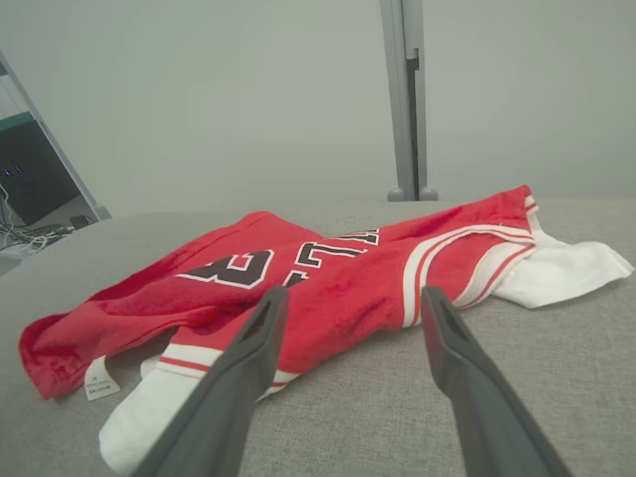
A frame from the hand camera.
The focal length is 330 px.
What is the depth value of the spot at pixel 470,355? Around 2.9 inches.
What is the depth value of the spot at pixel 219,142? Around 33.0 inches.
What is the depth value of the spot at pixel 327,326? Around 7.8 inches.
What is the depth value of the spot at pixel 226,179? Around 35.2 inches.
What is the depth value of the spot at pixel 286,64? Around 26.9 inches.
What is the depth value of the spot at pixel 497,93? Around 22.4 inches.
